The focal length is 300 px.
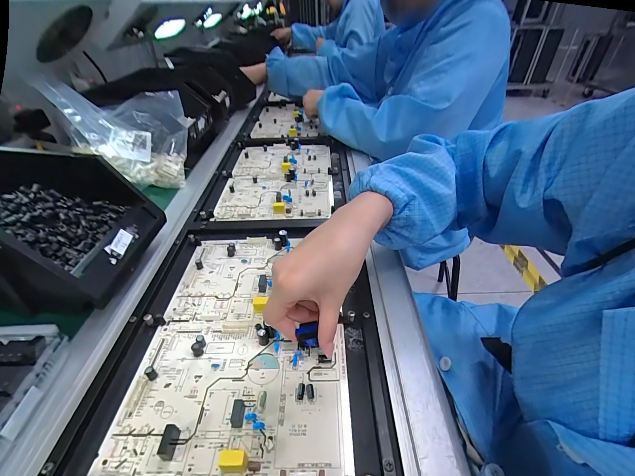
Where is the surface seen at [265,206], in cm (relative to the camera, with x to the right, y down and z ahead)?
(-8.7, -5.3, 50.3)

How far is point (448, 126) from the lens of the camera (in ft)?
1.955

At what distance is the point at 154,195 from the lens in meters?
0.534

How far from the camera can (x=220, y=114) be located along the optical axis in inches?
28.81

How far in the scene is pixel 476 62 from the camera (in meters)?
0.549

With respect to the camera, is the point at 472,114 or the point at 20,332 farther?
the point at 472,114

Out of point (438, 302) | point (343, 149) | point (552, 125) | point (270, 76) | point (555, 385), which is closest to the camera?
point (555, 385)

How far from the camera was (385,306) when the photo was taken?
32.7cm

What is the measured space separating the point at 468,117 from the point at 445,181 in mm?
388

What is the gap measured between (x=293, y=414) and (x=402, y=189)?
23.0 cm

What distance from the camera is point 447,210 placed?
0.317 m

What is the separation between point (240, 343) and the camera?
30.8 centimetres

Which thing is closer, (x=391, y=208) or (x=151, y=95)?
(x=391, y=208)

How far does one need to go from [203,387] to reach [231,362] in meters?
0.031

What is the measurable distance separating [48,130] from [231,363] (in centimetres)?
66.4

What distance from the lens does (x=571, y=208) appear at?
235 mm

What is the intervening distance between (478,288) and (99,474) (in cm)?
135.1

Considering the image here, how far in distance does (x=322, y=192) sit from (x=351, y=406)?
35.7cm

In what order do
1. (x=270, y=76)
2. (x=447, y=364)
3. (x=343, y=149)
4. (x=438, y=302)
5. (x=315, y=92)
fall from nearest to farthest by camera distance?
(x=447, y=364)
(x=438, y=302)
(x=343, y=149)
(x=315, y=92)
(x=270, y=76)

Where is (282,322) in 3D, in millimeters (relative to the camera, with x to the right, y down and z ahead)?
(-33, 78, 277)

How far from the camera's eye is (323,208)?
493 mm

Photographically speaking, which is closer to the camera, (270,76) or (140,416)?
(140,416)

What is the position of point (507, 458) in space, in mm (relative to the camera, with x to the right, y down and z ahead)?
(209, 243, 329)
